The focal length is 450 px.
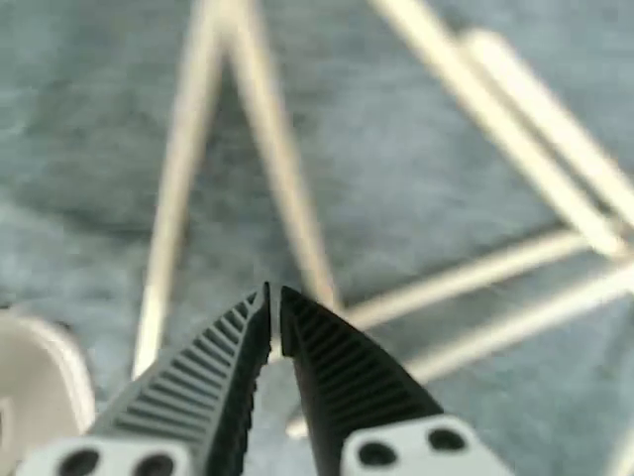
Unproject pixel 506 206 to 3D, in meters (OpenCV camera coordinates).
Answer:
(0.050, -0.009, 0.117)

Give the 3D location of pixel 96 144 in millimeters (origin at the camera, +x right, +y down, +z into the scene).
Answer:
(-56, -25, 116)

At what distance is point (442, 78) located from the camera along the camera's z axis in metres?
0.106

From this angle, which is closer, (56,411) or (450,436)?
(450,436)

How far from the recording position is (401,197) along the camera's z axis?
4.63 inches

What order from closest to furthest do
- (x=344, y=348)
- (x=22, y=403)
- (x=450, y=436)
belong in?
(x=450, y=436), (x=344, y=348), (x=22, y=403)

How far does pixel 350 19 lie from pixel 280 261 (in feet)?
0.209

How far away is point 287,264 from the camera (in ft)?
0.414

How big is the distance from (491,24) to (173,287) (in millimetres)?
106

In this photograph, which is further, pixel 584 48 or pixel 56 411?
pixel 56 411

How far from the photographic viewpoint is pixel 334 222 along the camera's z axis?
0.121m

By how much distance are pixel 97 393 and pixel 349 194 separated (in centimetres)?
10.6

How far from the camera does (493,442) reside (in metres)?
0.147

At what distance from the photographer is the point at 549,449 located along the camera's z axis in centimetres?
14.8

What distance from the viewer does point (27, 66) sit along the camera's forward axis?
0.357 feet

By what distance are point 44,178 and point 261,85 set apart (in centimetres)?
6.4

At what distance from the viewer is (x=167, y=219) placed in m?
0.123

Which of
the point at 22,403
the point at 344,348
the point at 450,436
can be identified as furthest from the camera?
the point at 22,403

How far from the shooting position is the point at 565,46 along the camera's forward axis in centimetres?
10.2

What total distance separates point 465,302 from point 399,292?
0.019 metres

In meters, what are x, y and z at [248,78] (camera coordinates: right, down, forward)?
(-0.016, -0.039, 0.108)

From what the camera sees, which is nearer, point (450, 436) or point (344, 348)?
point (450, 436)

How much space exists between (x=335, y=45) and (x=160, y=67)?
0.138ft
